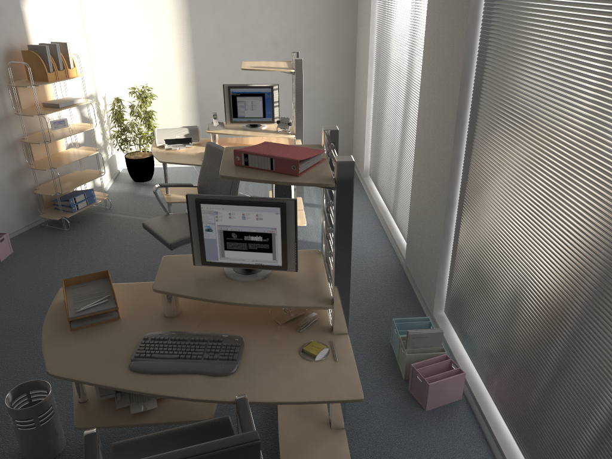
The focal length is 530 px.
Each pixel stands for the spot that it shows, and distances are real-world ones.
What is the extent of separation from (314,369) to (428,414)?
1.09m

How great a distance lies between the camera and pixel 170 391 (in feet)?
6.93

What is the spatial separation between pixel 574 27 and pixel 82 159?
502 cm

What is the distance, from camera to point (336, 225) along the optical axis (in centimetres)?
220

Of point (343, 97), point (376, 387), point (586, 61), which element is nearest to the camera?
point (586, 61)

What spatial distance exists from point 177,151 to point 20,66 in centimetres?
159

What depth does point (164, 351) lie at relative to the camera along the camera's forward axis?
2.31 m

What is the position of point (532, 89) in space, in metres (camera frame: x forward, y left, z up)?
(2.38, -1.01, 0.63)

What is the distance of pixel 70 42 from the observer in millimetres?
5304

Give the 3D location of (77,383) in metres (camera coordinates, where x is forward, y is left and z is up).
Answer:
(2.62, 1.13, -0.76)

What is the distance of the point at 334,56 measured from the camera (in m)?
6.42

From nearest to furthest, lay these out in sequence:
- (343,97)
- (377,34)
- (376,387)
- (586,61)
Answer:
(586,61) < (376,387) < (377,34) < (343,97)

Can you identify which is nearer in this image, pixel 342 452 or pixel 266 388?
pixel 266 388

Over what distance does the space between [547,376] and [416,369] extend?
0.87 m

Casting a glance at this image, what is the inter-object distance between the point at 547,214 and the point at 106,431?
8.18ft

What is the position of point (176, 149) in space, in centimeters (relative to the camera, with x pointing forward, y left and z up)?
(503, 123, 76)

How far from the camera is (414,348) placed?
10.5ft

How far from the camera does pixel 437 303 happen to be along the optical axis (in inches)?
146

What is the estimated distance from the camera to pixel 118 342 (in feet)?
7.87

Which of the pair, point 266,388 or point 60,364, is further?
point 60,364

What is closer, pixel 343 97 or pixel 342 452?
pixel 342 452

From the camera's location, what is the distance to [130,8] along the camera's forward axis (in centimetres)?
601

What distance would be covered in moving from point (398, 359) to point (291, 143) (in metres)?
2.59
